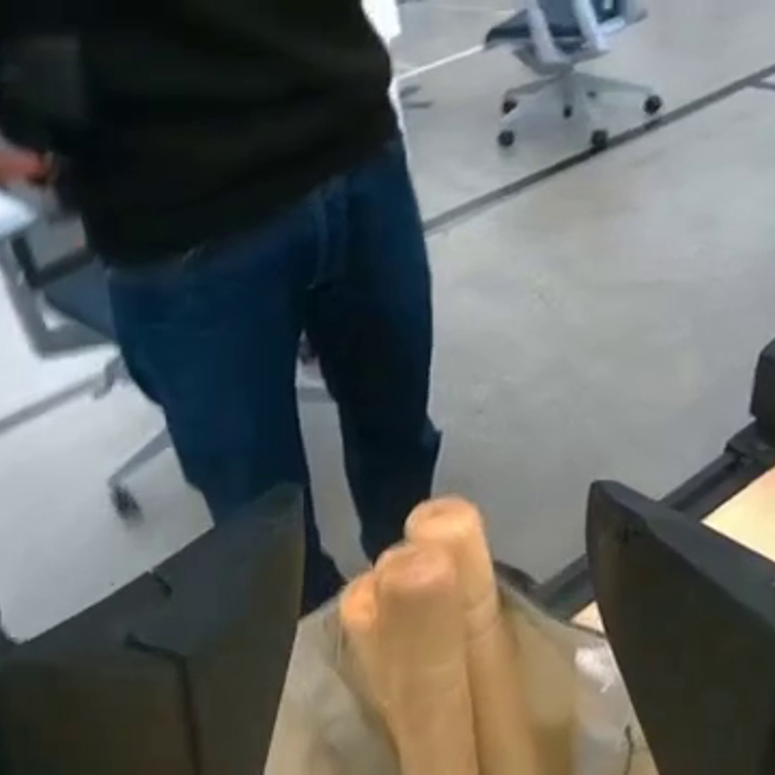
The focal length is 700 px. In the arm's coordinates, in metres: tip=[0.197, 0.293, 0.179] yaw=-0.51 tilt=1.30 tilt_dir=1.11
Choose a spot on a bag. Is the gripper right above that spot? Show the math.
Bag: pixel (330, 741)
Going straight down, the gripper lands at: (484, 686)
Error right in the picture ~ -0.036 m
Error up in the picture ~ 0.001 m
Picture right, in the arm's axes = (cos(yaw), sin(yaw)) = (cos(-0.51), sin(-0.51)) = (0.873, -0.488)
Picture up, in the arm's axes = (-sin(yaw), cos(yaw)) = (0.488, 0.873)
Move = error right * picture right + error up * picture up = -0.036 * (0.873, -0.488) + 0.001 * (0.488, 0.873) = (-0.031, 0.018) m
Goal = tip + move = (0.197, 0.293) + (-0.031, 0.018) = (0.166, 0.311) m
Length of the move = sqrt((-0.031)**2 + 0.018**2) = 0.036 m
Lined up (within 0.02 m)? 0.036 >= 0.02, so no
